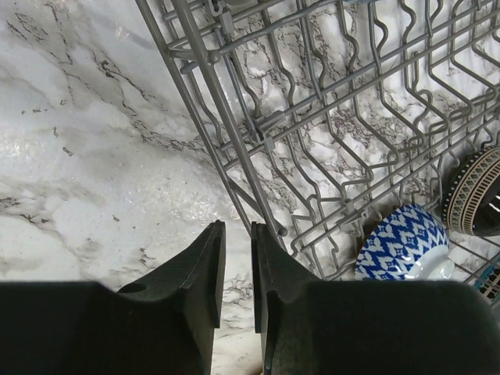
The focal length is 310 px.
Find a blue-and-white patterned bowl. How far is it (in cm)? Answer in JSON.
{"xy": [407, 248], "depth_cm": 29.8}
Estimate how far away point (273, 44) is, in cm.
20.5
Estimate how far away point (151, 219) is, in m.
0.221
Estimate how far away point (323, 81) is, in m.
0.234
